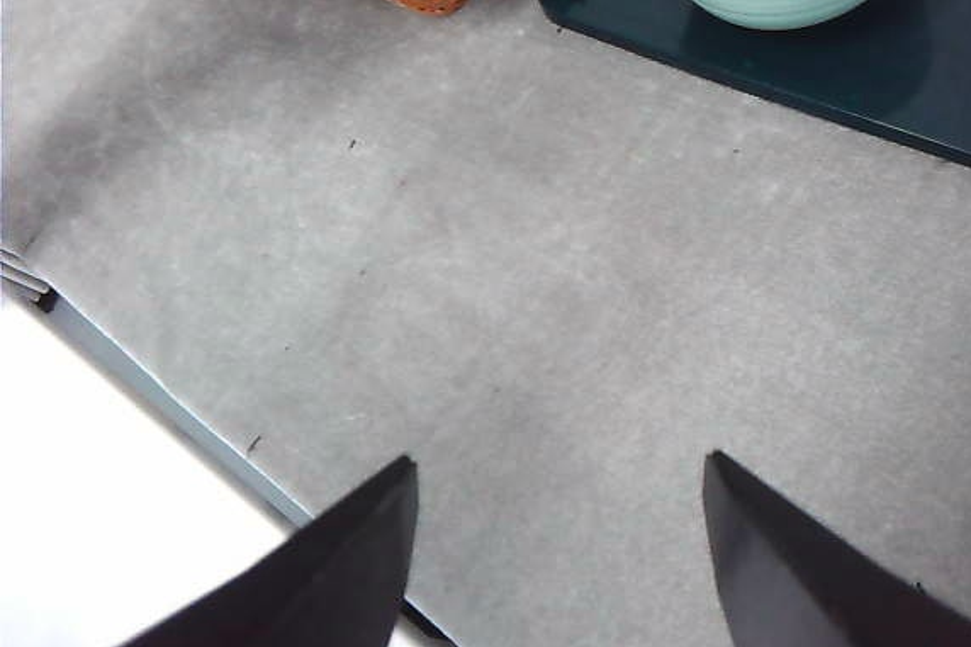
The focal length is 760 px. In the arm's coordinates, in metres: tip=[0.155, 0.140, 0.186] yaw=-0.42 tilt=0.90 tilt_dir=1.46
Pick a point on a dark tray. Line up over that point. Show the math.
Dark tray: at (959, 63)
Where the gripper would land: (730, 590)
Gap right in the picture ≈ 0.111 m
Gap up in the picture ≈ 0.194 m
Picture right, in the arm's axes = (cos(yaw), sin(yaw)) = (cos(-0.42), sin(-0.42)) = (0.913, -0.408)
Picture up, in the arm's axes = (-sin(yaw), cos(yaw)) = (0.408, 0.913)
Move = gap right · picture right + gap up · picture up = 0.111 · (0.913, -0.408) + 0.194 · (0.408, 0.913) = (0.180, 0.132) m
New position = tip + move = (0.155, 0.140) + (0.180, 0.132) = (0.335, 0.272) m
Length of the move = √(0.180² + 0.132²) = 0.223 m
Already lined up (within 0.02 m)? 0.223 ≥ 0.02, so no
